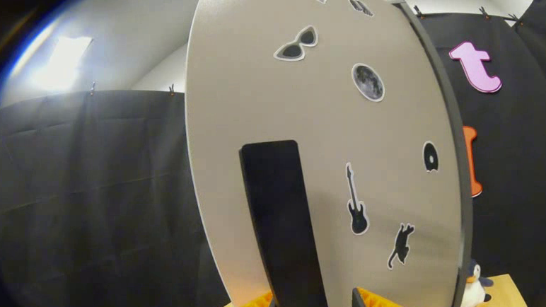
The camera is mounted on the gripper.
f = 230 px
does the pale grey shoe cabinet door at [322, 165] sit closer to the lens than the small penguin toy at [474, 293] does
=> yes
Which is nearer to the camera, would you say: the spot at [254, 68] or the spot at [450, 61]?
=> the spot at [254, 68]
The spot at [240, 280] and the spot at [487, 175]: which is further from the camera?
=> the spot at [487, 175]
